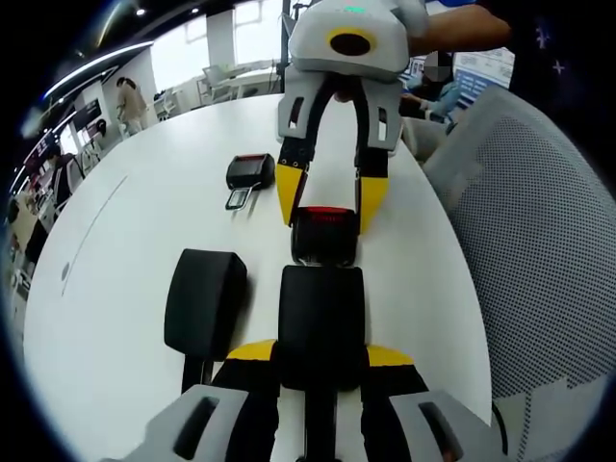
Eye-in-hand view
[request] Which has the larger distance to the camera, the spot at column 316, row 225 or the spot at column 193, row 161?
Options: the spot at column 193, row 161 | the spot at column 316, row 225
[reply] the spot at column 193, row 161
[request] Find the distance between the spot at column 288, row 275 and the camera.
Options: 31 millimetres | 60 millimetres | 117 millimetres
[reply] 117 millimetres
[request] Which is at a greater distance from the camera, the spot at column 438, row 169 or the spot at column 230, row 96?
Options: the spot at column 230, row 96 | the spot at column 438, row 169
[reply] the spot at column 230, row 96
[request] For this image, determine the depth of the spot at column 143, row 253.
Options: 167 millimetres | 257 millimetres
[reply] 167 millimetres
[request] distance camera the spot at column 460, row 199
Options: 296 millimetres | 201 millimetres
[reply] 201 millimetres
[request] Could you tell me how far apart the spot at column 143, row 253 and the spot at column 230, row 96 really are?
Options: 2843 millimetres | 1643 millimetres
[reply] 2843 millimetres
